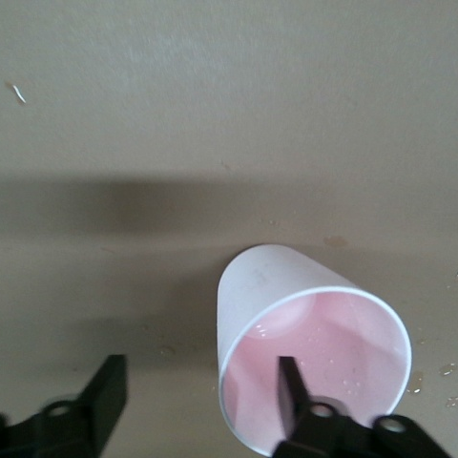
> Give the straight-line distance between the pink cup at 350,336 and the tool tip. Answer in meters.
0.074m
